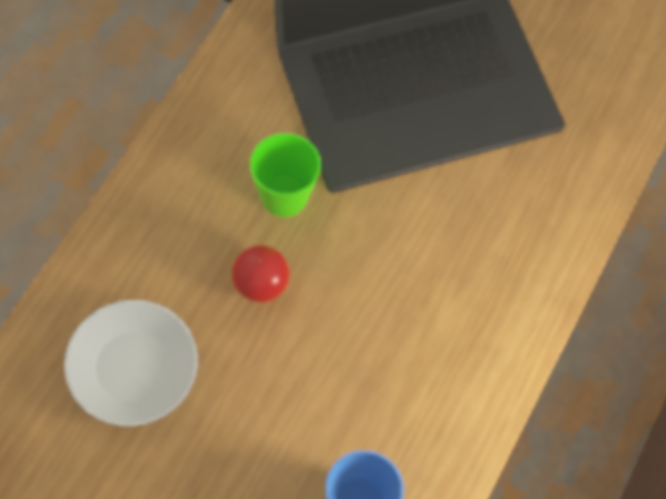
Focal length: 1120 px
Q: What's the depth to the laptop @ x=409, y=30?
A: 160 centimeters
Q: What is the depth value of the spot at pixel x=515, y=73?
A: 159 centimeters
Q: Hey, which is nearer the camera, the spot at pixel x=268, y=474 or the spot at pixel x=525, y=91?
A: the spot at pixel x=268, y=474
